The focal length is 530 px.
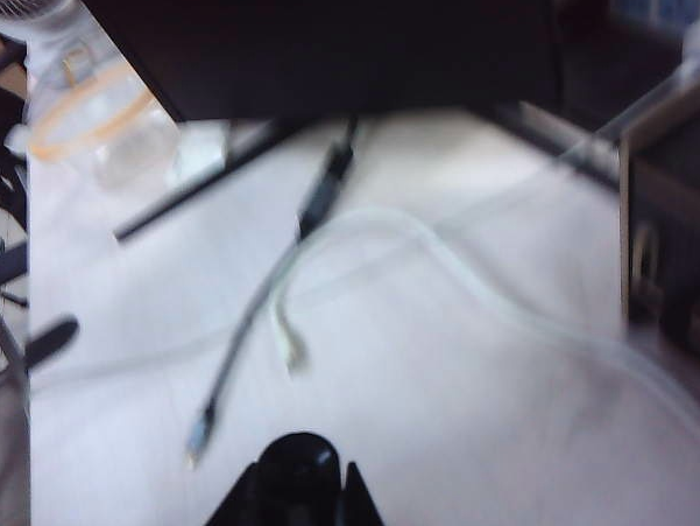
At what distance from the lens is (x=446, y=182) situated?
0.393 m

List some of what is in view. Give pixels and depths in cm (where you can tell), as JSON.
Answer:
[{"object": "marker", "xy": [297, 463], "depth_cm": 9.1}, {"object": "wide white table", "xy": [419, 429], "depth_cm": 27.8}, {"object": "white cable", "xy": [478, 293]}]

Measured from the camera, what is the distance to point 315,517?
8.7cm

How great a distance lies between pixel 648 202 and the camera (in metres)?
0.197

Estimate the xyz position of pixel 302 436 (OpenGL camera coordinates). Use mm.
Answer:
(-9, -31, -95)

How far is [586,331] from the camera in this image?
27.7 centimetres

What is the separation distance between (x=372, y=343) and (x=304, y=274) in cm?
8.8

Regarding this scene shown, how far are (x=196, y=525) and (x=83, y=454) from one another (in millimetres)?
112

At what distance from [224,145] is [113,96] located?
14.7 centimetres

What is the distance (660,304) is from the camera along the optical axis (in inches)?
8.85

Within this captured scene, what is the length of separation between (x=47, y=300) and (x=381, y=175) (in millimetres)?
321

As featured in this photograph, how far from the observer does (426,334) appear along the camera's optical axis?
0.315 m

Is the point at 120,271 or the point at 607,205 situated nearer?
the point at 607,205

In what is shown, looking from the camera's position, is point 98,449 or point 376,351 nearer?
point 376,351

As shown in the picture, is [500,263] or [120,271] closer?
[500,263]

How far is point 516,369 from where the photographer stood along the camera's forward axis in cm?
27.9

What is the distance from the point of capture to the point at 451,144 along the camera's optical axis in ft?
1.379

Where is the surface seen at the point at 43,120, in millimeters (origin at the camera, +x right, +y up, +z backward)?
(-332, 154, -582)
